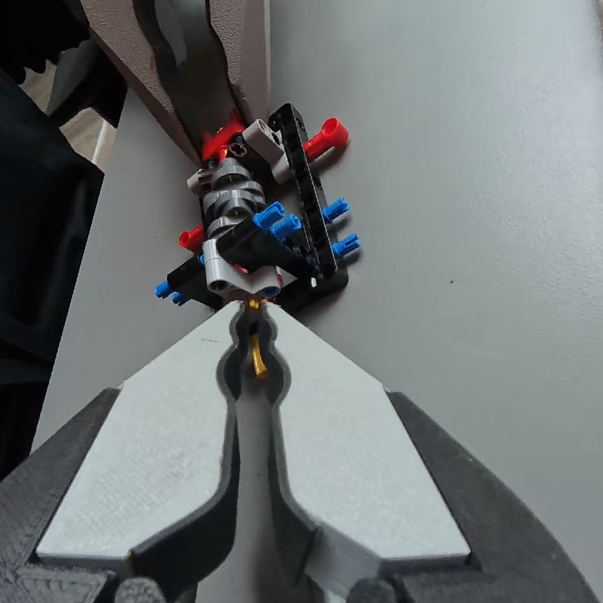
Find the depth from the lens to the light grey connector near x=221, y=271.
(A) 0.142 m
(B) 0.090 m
(A) 0.142 m
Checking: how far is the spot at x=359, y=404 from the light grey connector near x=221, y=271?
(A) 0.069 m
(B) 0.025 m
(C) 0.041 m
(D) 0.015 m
(A) 0.069 m
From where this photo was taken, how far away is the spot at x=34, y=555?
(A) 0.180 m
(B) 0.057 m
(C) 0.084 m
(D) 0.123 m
(B) 0.057 m
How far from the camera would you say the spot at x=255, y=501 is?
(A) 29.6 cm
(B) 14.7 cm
(B) 14.7 cm
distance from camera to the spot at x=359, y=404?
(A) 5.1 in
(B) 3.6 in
(B) 3.6 in
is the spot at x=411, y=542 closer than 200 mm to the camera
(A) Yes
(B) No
(A) Yes
